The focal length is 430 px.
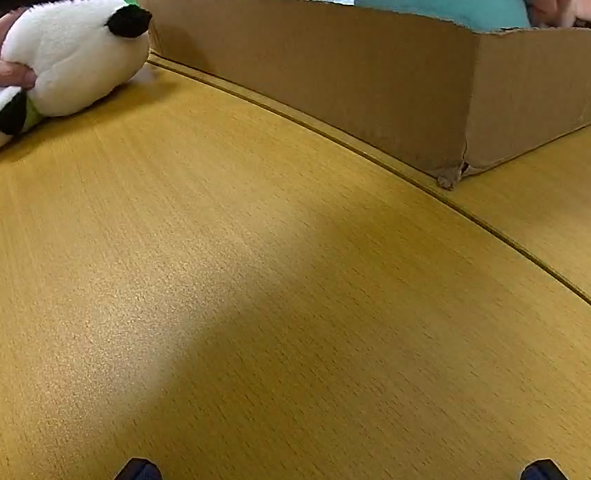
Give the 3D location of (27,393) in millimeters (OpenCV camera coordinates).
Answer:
(-104, 51, 130)

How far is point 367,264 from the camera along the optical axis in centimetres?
16.0

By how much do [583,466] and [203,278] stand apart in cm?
14.9

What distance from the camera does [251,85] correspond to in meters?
0.292

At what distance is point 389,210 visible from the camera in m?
0.184

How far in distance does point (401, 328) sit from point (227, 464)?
0.071m

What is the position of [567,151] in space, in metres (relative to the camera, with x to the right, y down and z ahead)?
(0.168, -0.066, 0.227)

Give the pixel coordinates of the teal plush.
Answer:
(446, 3)

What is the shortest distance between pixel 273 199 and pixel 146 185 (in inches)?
3.02

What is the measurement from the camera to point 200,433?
114 mm

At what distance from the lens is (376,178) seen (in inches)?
8.07

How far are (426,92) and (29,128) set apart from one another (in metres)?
0.371

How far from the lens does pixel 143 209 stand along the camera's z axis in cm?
20.6

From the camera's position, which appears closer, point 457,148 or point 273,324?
point 273,324

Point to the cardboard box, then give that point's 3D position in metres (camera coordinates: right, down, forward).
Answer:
(404, 83), at (0.047, -0.074, 0.183)

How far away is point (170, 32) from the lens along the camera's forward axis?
1.182ft

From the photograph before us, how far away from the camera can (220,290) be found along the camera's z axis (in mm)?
157

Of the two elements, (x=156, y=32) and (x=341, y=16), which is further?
(x=156, y=32)

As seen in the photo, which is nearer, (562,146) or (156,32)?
(562,146)

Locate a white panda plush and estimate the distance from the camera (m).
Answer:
(71, 55), 0.288 m
